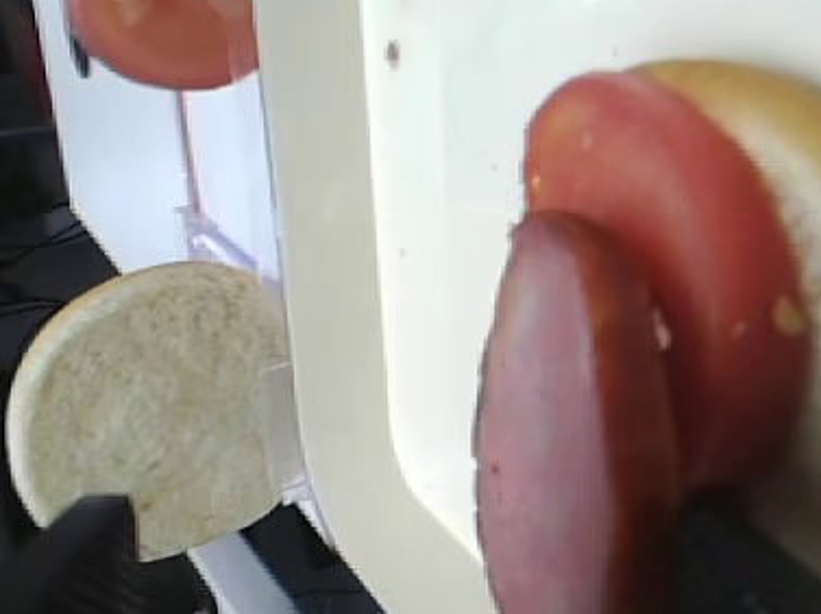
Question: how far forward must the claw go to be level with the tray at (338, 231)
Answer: Around 159 mm.

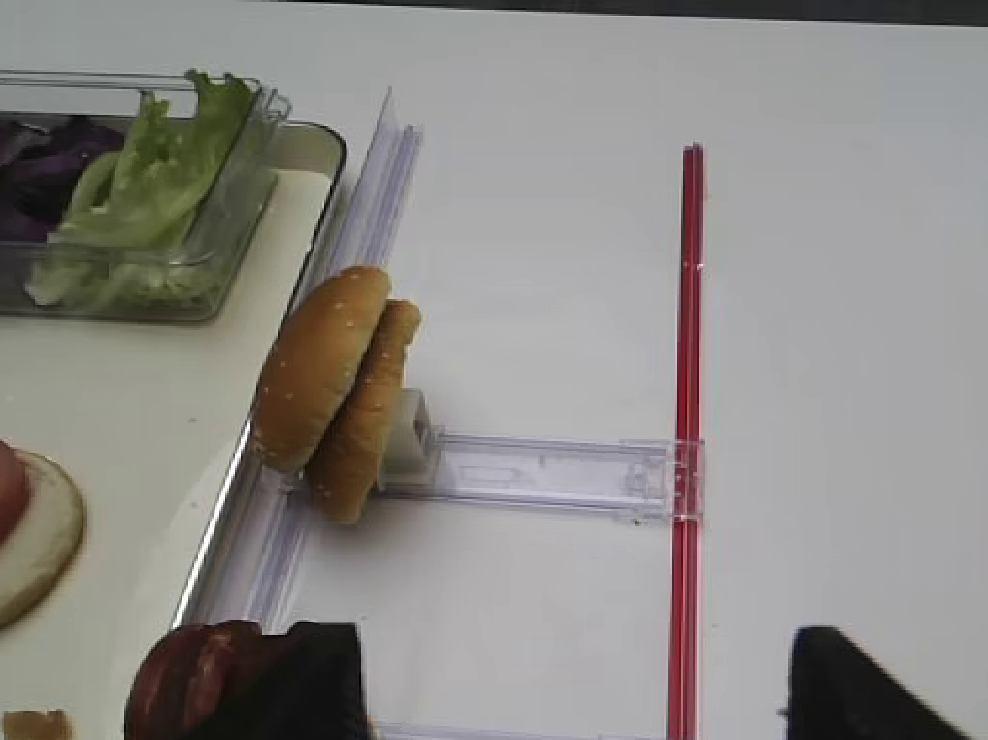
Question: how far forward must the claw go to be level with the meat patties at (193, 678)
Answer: Around 145 mm.

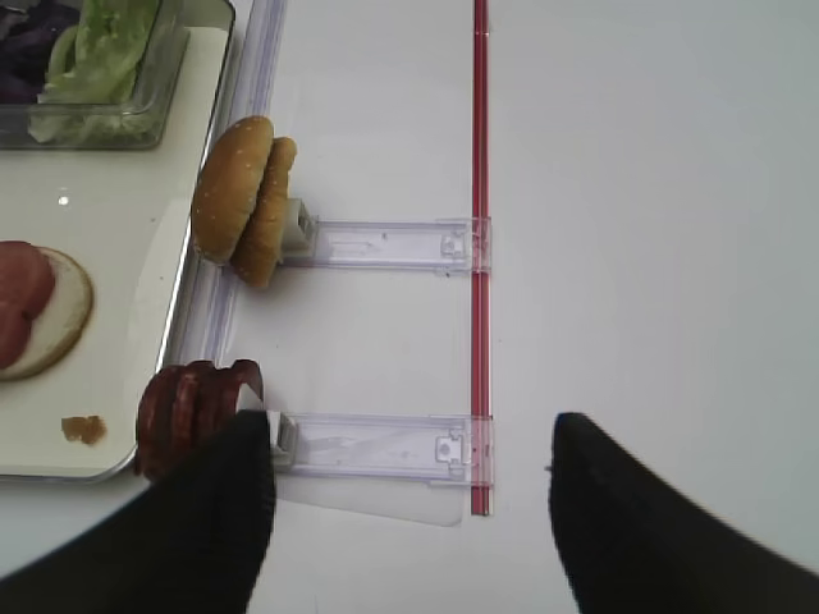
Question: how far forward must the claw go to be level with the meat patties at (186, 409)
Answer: Around 165 mm.

